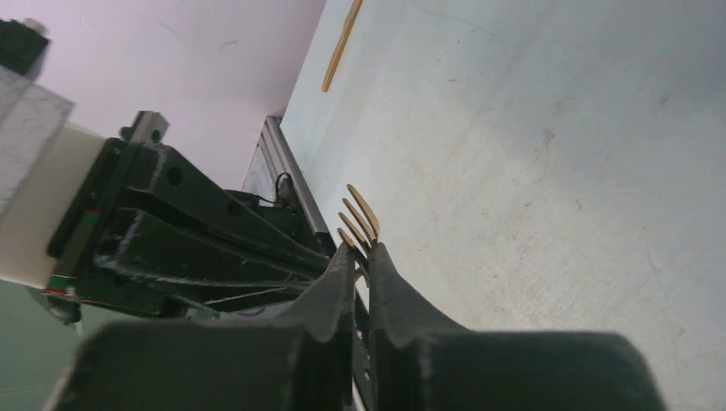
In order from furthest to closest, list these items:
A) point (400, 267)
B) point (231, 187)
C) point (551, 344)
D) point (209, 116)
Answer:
point (231, 187), point (209, 116), point (400, 267), point (551, 344)

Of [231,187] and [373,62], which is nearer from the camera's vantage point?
[373,62]

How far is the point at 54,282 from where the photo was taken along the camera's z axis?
0.423ft

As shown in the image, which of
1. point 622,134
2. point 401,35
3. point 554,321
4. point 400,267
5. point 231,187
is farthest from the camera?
point 231,187

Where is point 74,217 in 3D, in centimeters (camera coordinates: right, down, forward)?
(-11.3, 0.5, 14.1)

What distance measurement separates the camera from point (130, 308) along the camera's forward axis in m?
0.149

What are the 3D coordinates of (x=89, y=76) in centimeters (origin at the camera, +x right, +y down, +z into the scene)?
(-47.7, -22.2, 62.9)

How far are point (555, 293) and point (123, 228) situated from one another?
10.11 inches

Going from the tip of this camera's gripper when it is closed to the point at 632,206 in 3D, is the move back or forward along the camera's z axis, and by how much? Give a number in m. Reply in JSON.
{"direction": "forward", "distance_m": 0.073}

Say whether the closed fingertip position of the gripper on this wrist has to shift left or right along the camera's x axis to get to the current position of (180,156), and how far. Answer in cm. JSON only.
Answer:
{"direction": "left", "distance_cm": 7.3}

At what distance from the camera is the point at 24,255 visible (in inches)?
5.34

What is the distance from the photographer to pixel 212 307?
0.644 feet

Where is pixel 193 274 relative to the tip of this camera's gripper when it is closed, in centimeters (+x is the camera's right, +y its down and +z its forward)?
(-6.9, 1.1, 0.1)

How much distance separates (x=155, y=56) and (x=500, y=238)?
66.3 centimetres

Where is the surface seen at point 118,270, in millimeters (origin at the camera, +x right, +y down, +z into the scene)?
(-91, 24, 134)

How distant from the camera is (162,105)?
2.314 ft

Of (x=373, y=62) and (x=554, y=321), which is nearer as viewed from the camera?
(x=554, y=321)

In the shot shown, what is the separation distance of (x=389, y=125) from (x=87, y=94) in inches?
22.39

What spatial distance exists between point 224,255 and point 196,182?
3.3 centimetres

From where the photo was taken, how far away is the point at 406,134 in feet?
1.339

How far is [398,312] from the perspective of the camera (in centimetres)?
8.0

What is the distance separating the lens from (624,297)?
0.725ft

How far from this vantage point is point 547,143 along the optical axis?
0.272 meters

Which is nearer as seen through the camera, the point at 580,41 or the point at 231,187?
the point at 580,41

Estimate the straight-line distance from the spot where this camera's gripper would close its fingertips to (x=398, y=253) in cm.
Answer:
25.3

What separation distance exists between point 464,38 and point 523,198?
0.171 metres

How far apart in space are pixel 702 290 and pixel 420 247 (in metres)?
0.216
